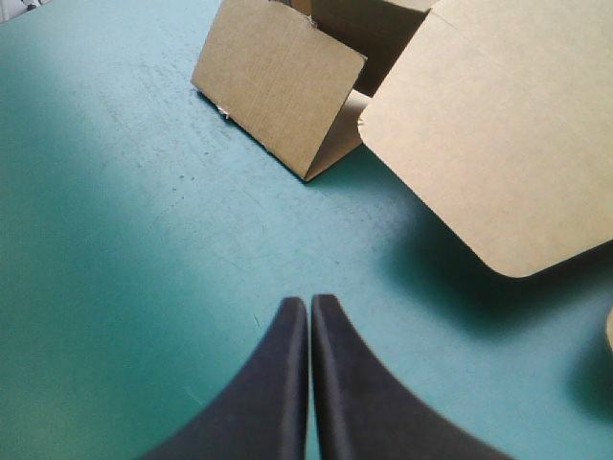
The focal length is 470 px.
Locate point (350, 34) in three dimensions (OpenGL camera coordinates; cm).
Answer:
(3.3, 12.1, -33.4)

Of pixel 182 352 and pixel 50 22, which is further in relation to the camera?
pixel 50 22

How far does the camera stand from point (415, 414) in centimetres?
6.8

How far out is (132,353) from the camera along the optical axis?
0.300 m

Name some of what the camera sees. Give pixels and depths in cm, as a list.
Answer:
- lid (498, 134): 22.8 cm

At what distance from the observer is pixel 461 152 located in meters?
0.237

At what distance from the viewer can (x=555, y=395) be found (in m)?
0.245

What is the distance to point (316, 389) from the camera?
10.0 centimetres

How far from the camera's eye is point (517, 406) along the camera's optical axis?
244mm

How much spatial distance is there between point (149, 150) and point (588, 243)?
0.339 metres

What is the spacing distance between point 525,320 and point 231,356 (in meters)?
0.172

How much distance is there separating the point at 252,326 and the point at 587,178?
0.199 metres

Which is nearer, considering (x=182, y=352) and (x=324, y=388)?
(x=324, y=388)

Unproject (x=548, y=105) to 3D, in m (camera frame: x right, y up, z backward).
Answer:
(0.111, 0.046, -0.217)

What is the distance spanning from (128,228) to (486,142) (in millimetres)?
264

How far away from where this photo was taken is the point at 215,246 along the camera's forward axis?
13.40 inches

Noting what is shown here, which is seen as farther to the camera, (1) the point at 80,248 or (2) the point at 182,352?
(1) the point at 80,248

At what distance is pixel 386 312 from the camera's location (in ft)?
0.941
